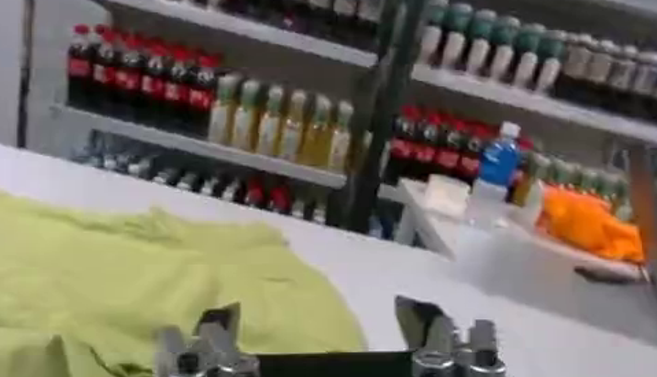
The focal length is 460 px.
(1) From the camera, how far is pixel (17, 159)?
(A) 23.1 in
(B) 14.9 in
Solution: A
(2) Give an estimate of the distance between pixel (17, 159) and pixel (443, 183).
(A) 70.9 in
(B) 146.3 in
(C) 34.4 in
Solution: C
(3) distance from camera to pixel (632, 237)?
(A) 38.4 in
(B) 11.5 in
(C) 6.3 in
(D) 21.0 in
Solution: A
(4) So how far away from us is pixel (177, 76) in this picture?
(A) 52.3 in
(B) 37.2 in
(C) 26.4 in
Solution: A
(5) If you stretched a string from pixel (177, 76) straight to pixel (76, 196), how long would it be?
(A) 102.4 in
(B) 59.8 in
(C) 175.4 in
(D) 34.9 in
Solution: D
